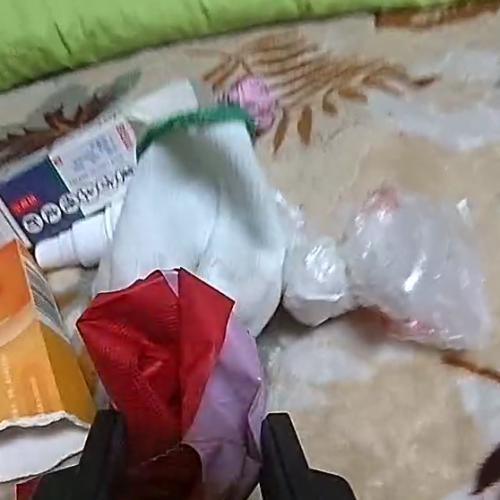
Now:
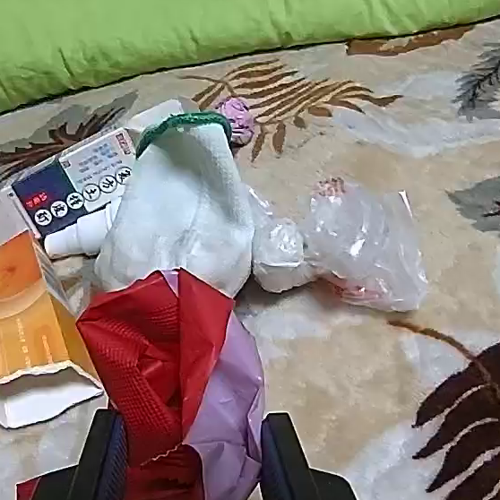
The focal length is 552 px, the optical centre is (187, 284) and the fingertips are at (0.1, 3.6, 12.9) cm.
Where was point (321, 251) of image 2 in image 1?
[367, 281]
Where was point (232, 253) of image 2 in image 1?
[259, 283]
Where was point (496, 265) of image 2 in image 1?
out of view
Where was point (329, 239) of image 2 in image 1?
[379, 269]
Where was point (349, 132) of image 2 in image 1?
[388, 121]
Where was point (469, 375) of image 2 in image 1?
out of view
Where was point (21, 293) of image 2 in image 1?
[6, 320]
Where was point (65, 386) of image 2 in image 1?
[59, 435]
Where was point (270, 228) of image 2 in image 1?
[304, 251]
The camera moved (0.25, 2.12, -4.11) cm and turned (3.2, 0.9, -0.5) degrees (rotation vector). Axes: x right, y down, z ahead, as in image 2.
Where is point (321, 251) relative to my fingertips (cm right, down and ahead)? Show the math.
Same point in image 1: (367, 281)
Lens distortion: small
With the camera's turn undone = (367, 281) rotated by (-3.2, -0.9, 0.5) degrees = (358, 313)
Parallax in y = 313 − 251 = 62 px
Pixels from centre = 313 − 284 = 29 px
Depth = (focal length × move down − pixels from centre × move ahead) ÷ parallax = (552 × 2.12 − 29 × (-4.11)) ÷ 62 = (1170.24 − (-119.19)) ÷ 62 = 1289.43 ÷ 62 = 20.8 cm
Right of the camera ≈ 5.2 cm
Down from the camera ≈ -1.3 cm
From the fingertips = (right, down, depth) − fingertips = (5.2, -1.3, 20.8) − (0.1, 3.6, 12.9) = (5.1, -4.9, 7.9) cm
Between the fingers? no
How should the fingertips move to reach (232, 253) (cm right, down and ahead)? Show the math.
Same point in image 1: (259, 283)
Lens distortion: small
With the camera's turn undone = (259, 283) rotated by (-3.2, -0.9, 0.5) degrees = (250, 314)
Parallax in y = 314 − 253 = 61 px
Pixels from centre = 314 − 284 = 30 px
Depth = (focal length × move down − pixels from centre × move ahead) ÷ parallax = (552 × 2.12 − 30 × (-4.11)) ÷ 61 = (1170.24 − (-123.3)) ÷ 61 = 1293.54 ÷ 61 = 21.2 cm
Right of the camera = (x − centre x) × depth ÷ focal length = (232 − 187) × 21.2 ÷ 552 = 1.7 cm
Down from the camera = (y − centre y) × depth ÷ focal length = (253 − 284) × 21.2 ÷ 552 = -1.2 cm
From the fingertips = (right, down, depth) − fingertips = (1.7, -1.2, 21.2) − (0.1, 3.6, 12.9) = (1.6, -4.8, 8.3) cm
Between the fingers? no
